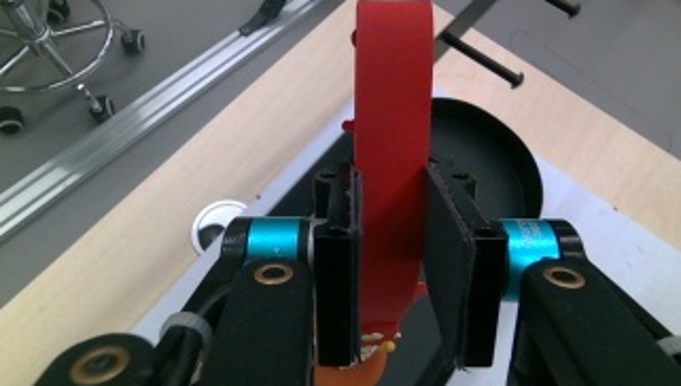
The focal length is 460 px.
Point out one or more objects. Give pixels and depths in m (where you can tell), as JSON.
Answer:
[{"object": "orange charm", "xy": [353, 378]}, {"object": "red strap", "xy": [389, 126], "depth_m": 0.104}]

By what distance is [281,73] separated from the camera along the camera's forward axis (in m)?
0.457

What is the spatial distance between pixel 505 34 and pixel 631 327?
1.533 metres

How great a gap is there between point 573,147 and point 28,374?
50.9 centimetres

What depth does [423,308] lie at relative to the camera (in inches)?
14.08

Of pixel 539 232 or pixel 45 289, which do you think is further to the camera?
pixel 45 289

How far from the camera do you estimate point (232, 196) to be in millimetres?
395

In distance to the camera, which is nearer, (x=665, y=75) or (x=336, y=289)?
(x=336, y=289)

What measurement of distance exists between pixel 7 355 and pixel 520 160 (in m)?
0.425

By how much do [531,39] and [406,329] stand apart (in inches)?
52.99

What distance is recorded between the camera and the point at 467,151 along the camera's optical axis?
16.54 inches

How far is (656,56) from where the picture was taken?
1.469m

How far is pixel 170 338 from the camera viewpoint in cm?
6.5

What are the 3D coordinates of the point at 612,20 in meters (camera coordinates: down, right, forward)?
(-0.583, 0.916, 1.514)

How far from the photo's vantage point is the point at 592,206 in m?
0.418

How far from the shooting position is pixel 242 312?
0.063 metres

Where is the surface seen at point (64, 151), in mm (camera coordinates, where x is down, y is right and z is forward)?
(-94, -622, 1040)

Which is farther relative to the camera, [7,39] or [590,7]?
[590,7]
